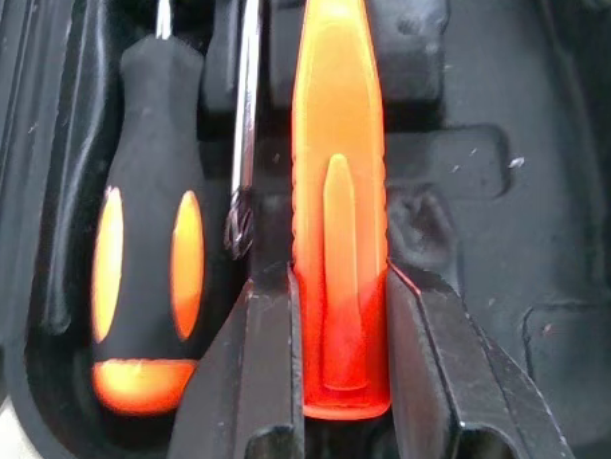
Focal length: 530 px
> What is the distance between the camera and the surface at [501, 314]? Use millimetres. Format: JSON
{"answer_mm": 113}
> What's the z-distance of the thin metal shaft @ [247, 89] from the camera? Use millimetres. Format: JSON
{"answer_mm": 119}
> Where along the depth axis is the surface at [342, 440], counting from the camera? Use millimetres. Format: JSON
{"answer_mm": 97}
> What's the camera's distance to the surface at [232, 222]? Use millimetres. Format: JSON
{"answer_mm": 108}
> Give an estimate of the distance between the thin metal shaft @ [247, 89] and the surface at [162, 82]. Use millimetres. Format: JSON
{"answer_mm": 19}
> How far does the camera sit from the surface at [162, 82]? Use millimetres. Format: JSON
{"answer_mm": 117}
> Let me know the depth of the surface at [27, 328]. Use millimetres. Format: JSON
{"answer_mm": 97}
